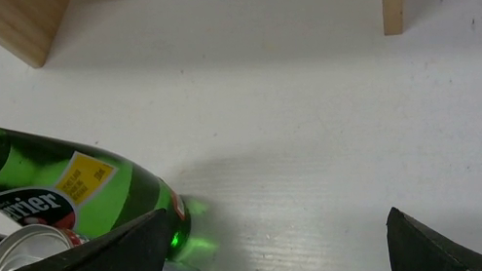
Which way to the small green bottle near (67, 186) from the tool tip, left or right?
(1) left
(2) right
1
